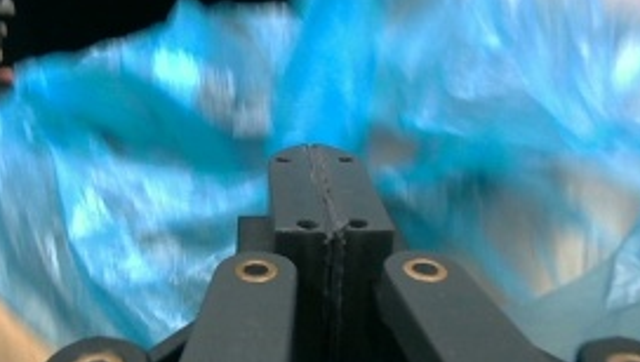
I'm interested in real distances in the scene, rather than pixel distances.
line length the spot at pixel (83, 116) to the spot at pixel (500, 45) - 14.4 cm
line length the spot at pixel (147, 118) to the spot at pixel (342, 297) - 11.8 cm
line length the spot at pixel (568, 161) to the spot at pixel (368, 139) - 5.8 cm
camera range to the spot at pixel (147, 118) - 17.6 cm
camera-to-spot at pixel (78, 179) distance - 16.2 cm
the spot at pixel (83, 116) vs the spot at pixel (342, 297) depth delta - 8.7 cm
